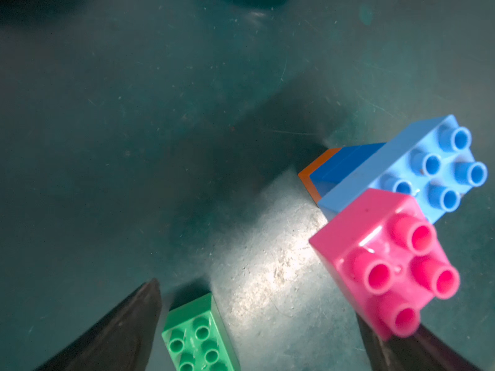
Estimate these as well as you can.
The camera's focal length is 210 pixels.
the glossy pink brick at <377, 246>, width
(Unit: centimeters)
3.1 cm wide.

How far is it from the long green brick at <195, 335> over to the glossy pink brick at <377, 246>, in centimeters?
I'd say 11.8 cm.

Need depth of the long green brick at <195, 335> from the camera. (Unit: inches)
The camera is 4.9 in from the long green brick at <195, 335>.

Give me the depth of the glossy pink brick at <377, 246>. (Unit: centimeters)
The camera is 6.1 cm from the glossy pink brick at <377, 246>.

